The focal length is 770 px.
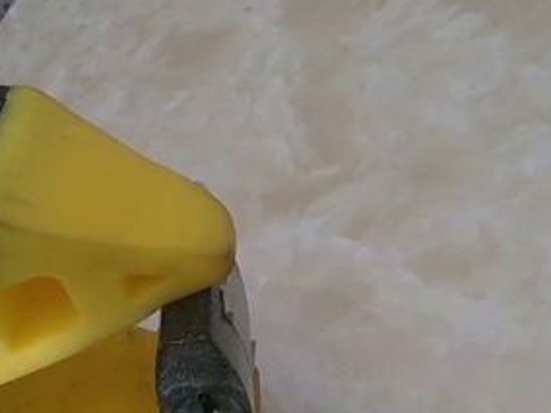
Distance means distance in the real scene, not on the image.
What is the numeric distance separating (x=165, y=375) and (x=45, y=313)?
1.8 cm

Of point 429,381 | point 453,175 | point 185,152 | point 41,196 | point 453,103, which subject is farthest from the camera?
point 185,152

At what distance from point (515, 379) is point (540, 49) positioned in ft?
0.46

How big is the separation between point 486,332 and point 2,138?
0.20 m

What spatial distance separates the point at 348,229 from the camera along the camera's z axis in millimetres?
312

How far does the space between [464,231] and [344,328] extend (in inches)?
2.24

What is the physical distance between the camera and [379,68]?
1.164ft

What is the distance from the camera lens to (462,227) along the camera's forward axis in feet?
0.94

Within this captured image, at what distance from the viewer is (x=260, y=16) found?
0.42 m

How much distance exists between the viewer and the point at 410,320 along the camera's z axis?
27.4cm

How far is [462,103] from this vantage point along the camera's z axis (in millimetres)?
319

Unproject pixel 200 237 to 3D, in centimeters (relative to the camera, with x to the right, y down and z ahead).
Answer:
(-1.0, 0.4, 10.7)

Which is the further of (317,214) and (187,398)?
(317,214)

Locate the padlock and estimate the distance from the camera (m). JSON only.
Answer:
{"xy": [206, 388], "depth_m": 0.103}

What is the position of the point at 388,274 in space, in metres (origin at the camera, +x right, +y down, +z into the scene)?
(0.043, 0.026, 0.289)

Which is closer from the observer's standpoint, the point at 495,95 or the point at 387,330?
the point at 387,330

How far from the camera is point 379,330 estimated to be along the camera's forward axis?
27.8 cm

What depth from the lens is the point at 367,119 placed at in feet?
1.12
